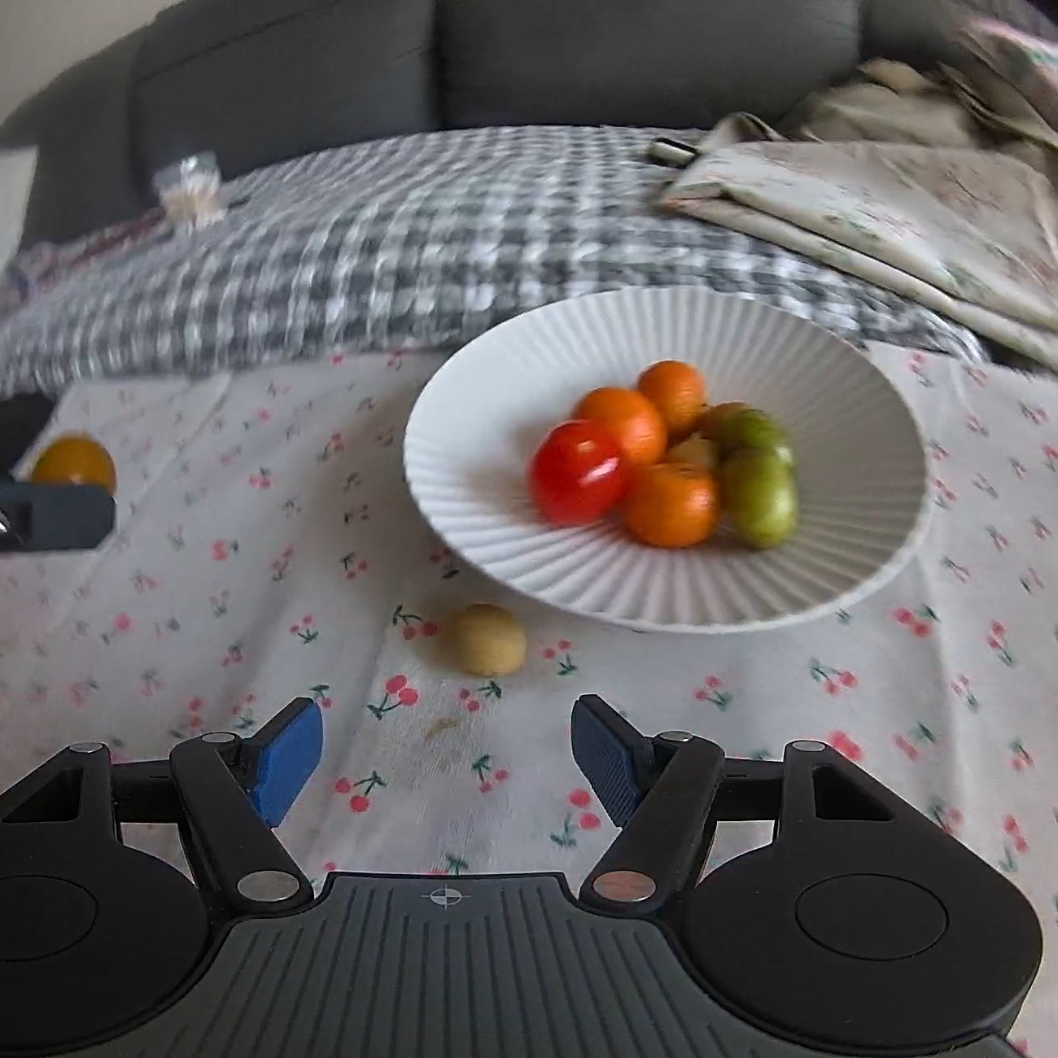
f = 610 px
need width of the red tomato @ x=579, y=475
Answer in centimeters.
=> 3.5 cm
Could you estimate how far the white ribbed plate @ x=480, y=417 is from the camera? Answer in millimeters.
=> 266 mm
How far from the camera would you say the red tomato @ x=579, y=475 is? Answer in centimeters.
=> 20.2 cm
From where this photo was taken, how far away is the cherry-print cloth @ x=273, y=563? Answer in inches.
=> 10.7 in
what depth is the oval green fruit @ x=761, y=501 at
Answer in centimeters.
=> 18.5 cm
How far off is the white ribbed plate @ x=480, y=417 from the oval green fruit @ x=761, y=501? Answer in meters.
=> 0.130 m
